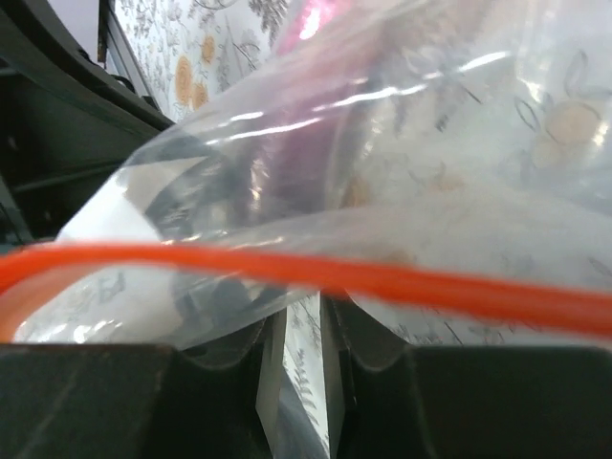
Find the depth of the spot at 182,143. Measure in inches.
~6.0in
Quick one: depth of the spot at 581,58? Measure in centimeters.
~9.7cm
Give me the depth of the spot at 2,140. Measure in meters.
~0.133m
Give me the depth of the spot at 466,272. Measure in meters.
~0.130m
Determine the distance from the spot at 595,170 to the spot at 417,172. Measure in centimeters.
~5.5cm
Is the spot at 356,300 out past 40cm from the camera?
no
